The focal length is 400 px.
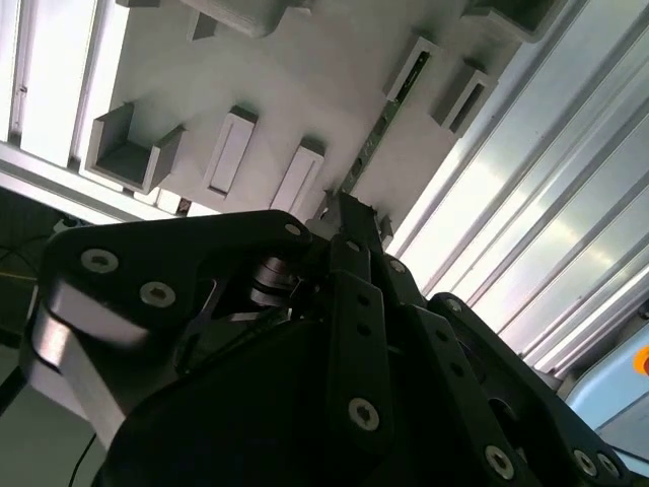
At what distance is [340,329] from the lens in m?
0.08

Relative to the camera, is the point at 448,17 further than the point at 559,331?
No

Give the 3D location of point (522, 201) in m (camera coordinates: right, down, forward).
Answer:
(0.142, -0.028, 0.285)

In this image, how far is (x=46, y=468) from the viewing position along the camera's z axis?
139.1 cm

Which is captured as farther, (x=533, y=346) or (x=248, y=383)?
(x=533, y=346)

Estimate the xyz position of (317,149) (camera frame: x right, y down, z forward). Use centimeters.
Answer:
(-0.3, -5.8, 25.6)

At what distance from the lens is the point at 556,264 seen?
1.019 ft

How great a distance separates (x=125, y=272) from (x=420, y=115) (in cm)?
21.6

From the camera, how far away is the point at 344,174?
27.0 cm

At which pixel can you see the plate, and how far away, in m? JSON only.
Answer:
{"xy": [305, 91], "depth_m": 0.243}

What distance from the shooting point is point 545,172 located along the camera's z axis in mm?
274

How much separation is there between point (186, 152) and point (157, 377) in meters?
0.22

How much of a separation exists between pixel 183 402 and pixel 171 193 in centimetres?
24.4

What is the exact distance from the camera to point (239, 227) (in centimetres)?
10.5

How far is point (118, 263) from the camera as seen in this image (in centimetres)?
7.6

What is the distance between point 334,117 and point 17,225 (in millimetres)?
1378

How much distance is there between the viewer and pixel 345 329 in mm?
83

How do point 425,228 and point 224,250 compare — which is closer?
point 224,250
